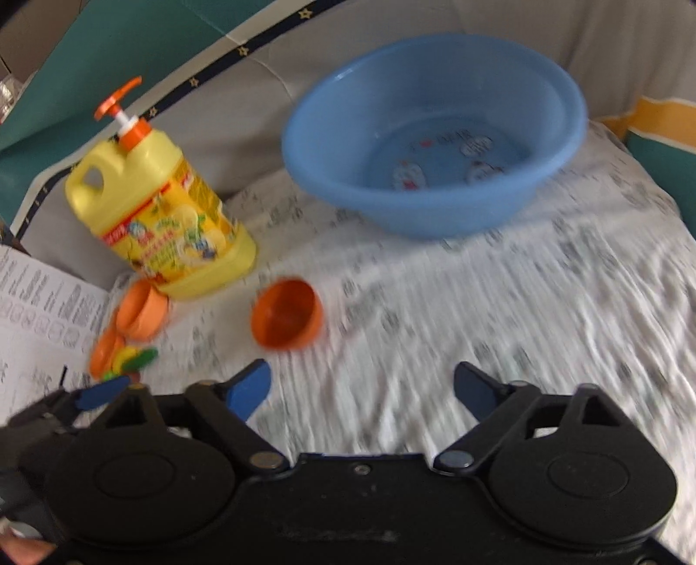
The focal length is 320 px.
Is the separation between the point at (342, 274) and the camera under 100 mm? no
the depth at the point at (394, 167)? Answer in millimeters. 343 mm
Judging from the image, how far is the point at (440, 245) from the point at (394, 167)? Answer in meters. 0.125 m
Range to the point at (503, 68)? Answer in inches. 10.1 in
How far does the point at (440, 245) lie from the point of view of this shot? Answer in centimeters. 27.1 cm
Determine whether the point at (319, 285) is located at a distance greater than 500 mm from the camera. no
